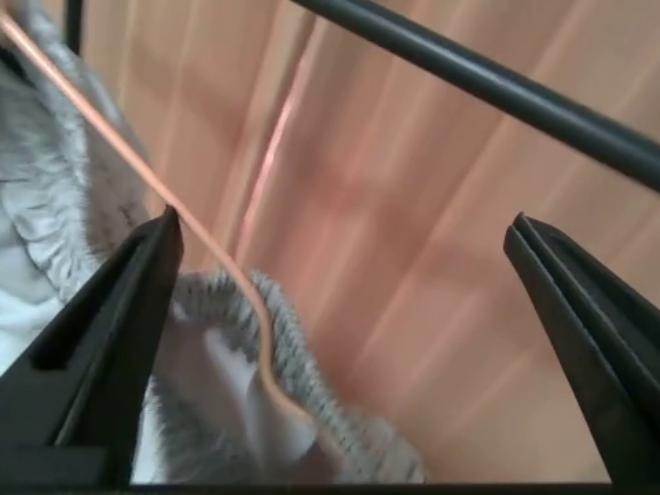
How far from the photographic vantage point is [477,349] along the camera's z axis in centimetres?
62.9

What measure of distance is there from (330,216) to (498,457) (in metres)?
0.45

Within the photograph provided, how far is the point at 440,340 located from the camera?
2.144 feet

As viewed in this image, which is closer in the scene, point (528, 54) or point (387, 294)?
point (528, 54)

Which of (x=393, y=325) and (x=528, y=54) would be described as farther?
(x=393, y=325)

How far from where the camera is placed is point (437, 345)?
2.165 feet

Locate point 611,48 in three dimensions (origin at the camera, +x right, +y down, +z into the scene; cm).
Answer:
(26.8, -19.0, 43.0)

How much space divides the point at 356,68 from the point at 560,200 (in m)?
0.28

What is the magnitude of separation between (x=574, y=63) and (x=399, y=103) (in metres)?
0.18

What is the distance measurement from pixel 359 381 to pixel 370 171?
0.38m

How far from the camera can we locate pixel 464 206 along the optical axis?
0.55 metres

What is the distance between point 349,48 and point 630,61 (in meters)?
0.29

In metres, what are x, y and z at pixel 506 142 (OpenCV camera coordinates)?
(0.196, -0.116, 0.498)

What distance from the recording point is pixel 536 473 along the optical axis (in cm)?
67.1

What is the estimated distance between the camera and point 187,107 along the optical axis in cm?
70.1

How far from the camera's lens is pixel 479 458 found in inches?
27.90

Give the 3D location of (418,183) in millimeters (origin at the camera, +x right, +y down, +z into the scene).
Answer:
(113, -81, 568)

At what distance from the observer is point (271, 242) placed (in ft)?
2.43

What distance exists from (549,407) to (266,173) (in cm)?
52.1

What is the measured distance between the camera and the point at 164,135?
0.76 m
